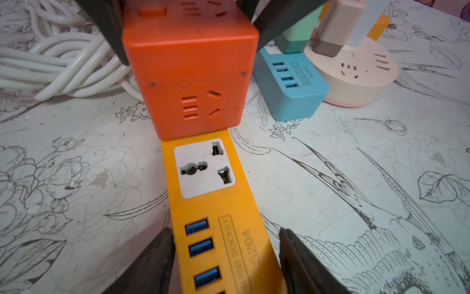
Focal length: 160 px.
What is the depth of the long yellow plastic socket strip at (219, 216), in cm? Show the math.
Actual size ≈ 4.6 cm
Edge pixels: (172, 224), (258, 210)
Size in the image = √((258 - 172)² + (224 - 210)²) = 87 px
Depth = focal length × actual size / size in the image = 160 × 4.6 / 87 = 8.5 cm
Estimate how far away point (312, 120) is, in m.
0.17
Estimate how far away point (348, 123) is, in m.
0.17
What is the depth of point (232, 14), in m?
0.08
